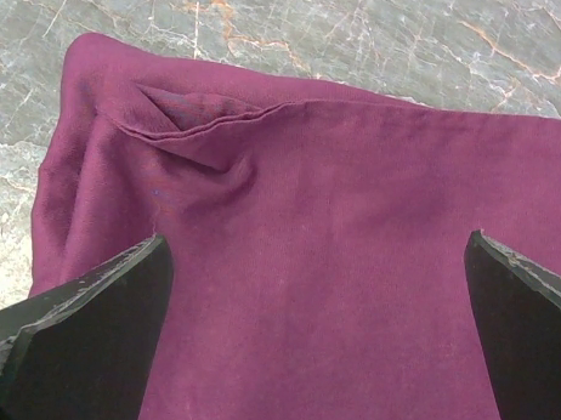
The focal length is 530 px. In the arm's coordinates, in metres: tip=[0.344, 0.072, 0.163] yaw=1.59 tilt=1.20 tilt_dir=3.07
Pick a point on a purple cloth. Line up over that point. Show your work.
Purple cloth: pixel (316, 187)
Going straight down, the gripper lands at: (272, 288)
Gap right in the image: about 0.018 m
Gap up in the image: about 0.047 m
Image right, in the arm's axes = (cos(yaw), sin(yaw)) = (cos(1.59), sin(1.59)) = (-0.019, 1.000)
Image up, in the arm's axes = (-sin(yaw), cos(yaw)) = (-1.000, -0.019)
Move = gap right * image right + gap up * image up = 0.018 * (-0.019, 1.000) + 0.047 * (-1.000, -0.019) = (-0.047, 0.017) m
Goal = tip + move = (0.344, 0.072) + (-0.047, 0.017) = (0.297, 0.089) m
Length of the move = sqrt((-0.047)^2 + 0.017^2) = 0.050 m
Lined up to begin with (within 0.02 m)? 0.050 >= 0.02, so no
